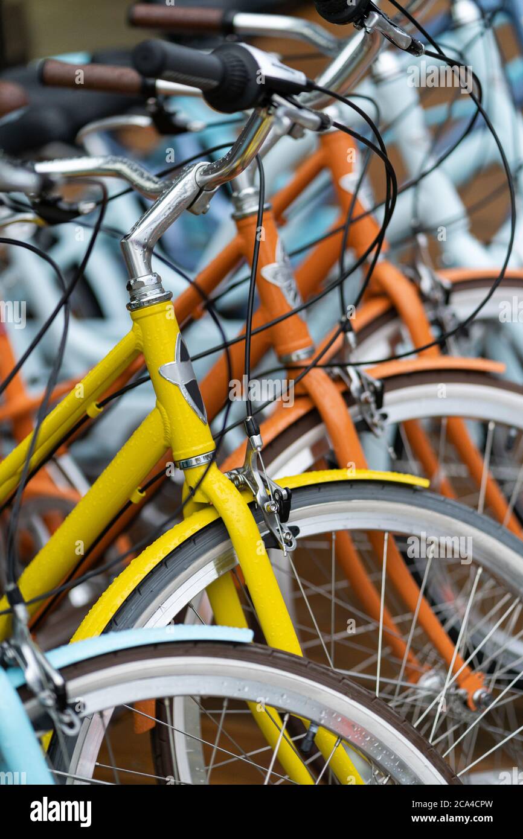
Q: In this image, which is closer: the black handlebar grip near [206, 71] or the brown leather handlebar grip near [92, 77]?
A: the black handlebar grip
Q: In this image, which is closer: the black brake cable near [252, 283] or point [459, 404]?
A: the black brake cable near [252, 283]
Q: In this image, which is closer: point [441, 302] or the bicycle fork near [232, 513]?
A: the bicycle fork near [232, 513]
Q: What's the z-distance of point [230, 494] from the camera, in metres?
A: ~1.24 metres
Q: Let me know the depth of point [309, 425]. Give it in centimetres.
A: ~148 centimetres
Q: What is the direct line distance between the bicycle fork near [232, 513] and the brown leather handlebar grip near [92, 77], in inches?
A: ~25 inches
